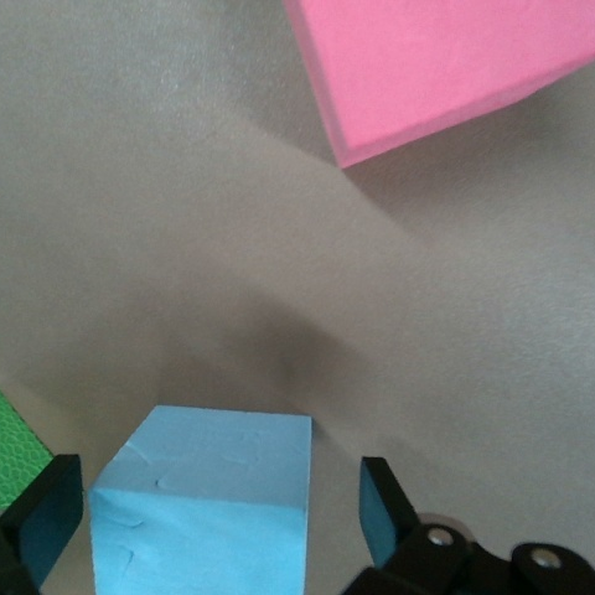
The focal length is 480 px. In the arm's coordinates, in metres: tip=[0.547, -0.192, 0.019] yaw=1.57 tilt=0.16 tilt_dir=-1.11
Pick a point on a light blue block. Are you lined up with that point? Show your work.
Light blue block: at (198, 505)
Spot straight below the gripper: (220, 484)
Offset right in the picture ≈ 0.001 m
Offset up in the picture ≈ 0.012 m, after correcting for the viewing angle (in raw pixels, the point is below the landing spot)
Picture right, in the arm's axes = (cos(yaw), sin(yaw)) = (cos(1.57), sin(1.57)) = (0.001, 1.000)
Picture up, in the arm's axes = (-sin(yaw), cos(yaw)) = (-1.000, 0.001)
Move = offset right · picture right + offset up · picture up = 0.001 · (0.001, 1.000) + 0.012 · (-1.000, 0.001) = (-0.012, 0.001) m
Goal = tip + move = (0.547, -0.192) + (-0.012, 0.001) = (0.535, -0.191) m
Distance to move = √((-0.012)² + 0.001²) = 0.012 m
Lined up (within 0.02 m)? 0.012 < 0.02, so yes
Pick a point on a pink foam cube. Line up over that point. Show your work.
Pink foam cube: at (399, 68)
Spot straight below the gripper: (220, 484)
Offset right in the picture ≈ 0.050 m
Offset up in the picture ≈ 0.119 m
Picture right, in the arm's axes = (cos(yaw), sin(yaw)) = (cos(1.57), sin(1.57)) = (0.001, 1.000)
Picture up, in the arm's axes = (-sin(yaw), cos(yaw)) = (-1.000, 0.001)
Move = offset right · picture right + offset up · picture up = 0.050 · (0.001, 1.000) + 0.119 · (-1.000, 0.001) = (-0.119, 0.050) m
Goal = tip + move = (0.547, -0.192) + (-0.119, 0.050) = (0.428, -0.142) m
Distance to move = √((-0.119)² + 0.050²) = 0.129 m
Lined up before moving (within 0.02 m)? 0.129 ≥ 0.02, so no
